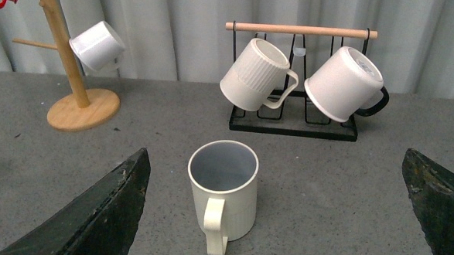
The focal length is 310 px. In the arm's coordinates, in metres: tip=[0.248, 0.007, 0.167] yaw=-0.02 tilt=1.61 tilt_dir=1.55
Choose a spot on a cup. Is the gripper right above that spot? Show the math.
Cup: at (224, 195)
Where the gripper would land: below the picture
Error right in the picture ~ -0.035 m
Error up in the picture ~ 0.153 m
Picture right, in the arm's axes = (cos(yaw), sin(yaw)) = (cos(-0.02), sin(-0.02)) = (1.000, -0.020)
Picture up, in the arm's axes = (-sin(yaw), cos(yaw)) = (0.020, 1.000)
Move = error right * picture right + error up * picture up = -0.035 * (1.000, -0.020) + 0.153 * (0.020, 1.000) = (-0.032, 0.154) m
New position = tip + move = (0.248, 0.007) + (-0.032, 0.154) = (0.216, 0.161) m
Length of the move = sqrt((-0.032)**2 + 0.154**2) = 0.157 m
Lined up (within 0.02 m)? 0.157 >= 0.02, so no
